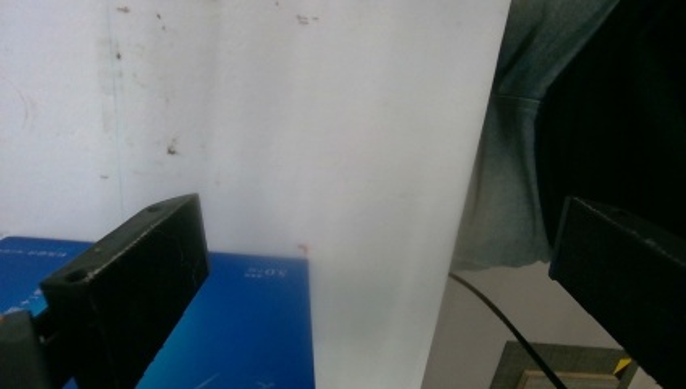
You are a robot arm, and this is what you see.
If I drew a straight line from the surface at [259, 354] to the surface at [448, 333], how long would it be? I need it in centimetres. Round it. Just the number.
107

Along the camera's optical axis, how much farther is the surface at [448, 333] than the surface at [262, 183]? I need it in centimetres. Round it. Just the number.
83

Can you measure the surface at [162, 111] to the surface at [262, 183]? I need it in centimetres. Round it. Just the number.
9

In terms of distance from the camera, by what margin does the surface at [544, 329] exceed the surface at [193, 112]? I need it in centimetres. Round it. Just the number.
89

